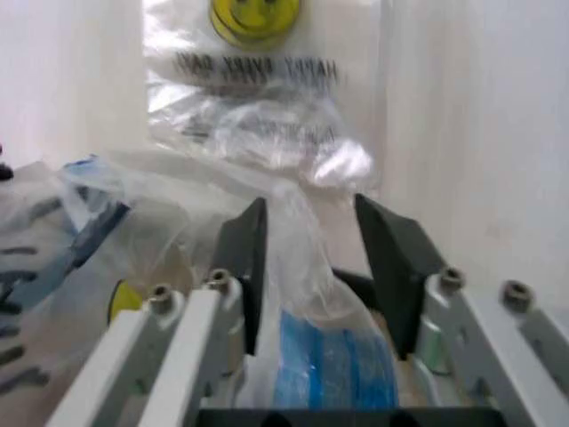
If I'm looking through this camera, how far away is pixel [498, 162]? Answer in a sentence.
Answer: It's roughly 36.4 cm from the lens.
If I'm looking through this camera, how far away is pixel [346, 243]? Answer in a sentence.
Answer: It's roughly 48.0 cm from the lens.
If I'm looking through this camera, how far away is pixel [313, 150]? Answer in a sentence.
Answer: It's roughly 38.3 cm from the lens.
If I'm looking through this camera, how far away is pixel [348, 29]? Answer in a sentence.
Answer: It's roughly 31.7 cm from the lens.
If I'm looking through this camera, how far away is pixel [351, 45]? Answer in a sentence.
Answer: It's roughly 32.1 cm from the lens.
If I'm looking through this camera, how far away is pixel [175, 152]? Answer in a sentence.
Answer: It's roughly 42.1 cm from the lens.
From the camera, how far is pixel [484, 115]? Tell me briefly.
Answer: Around 35.0 cm.
